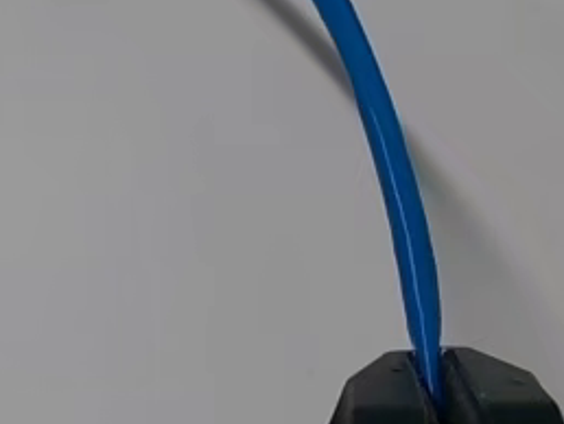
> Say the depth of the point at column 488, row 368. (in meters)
The point at column 488, row 368 sits 0.083 meters from the camera.
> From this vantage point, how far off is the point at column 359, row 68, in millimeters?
The depth of the point at column 359, row 68 is 113 millimeters.
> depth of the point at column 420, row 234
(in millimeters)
Relative to the camera, the point at column 420, row 234 sits at a depth of 99 millimeters.
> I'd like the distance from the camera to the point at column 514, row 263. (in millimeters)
The distance between the lens and the point at column 514, row 263 is 140 millimeters.
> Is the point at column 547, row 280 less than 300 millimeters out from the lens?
yep
